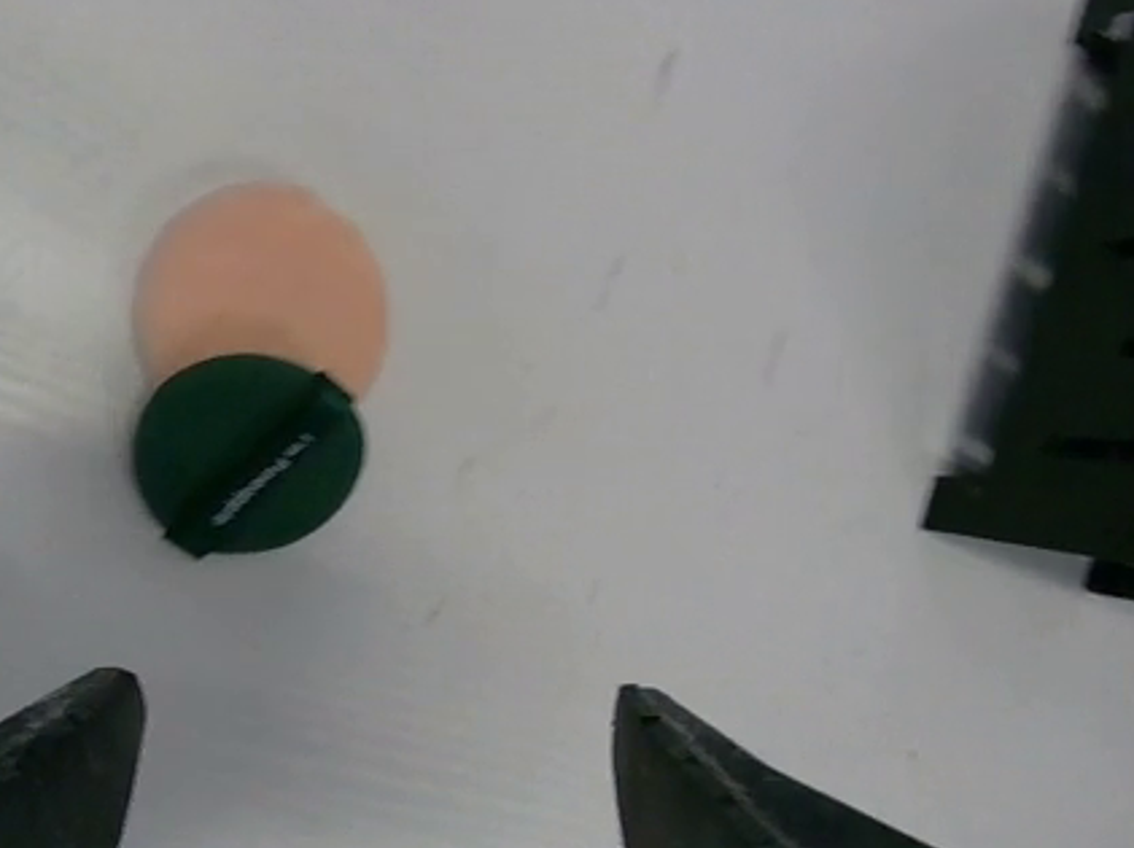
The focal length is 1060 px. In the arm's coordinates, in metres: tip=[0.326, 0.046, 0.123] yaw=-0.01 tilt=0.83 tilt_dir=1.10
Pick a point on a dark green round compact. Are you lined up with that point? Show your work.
Dark green round compact: at (246, 448)
Where the gripper would land, going straight down: (178, 585)
Gap right in the image: about 0.012 m
Gap up in the image: about 0.033 m
Image right, in the arm's axes = (cos(yaw), sin(yaw)) = (cos(-0.01), sin(-0.01)) = (1.000, -0.010)
Image up, in the arm's axes = (-sin(yaw), cos(yaw)) = (0.010, 1.000)
Move = gap right * image right + gap up * image up = 0.012 * (1.000, -0.010) + 0.033 * (0.010, 1.000) = (0.012, 0.033) m
New position = tip + move = (0.326, 0.046) + (0.012, 0.033) = (0.338, 0.079) m
Distance to move = sqrt(0.012^2 + 0.033^2) = 0.035 m
Lined up (within 0.02 m)? 0.035 >= 0.02, so no
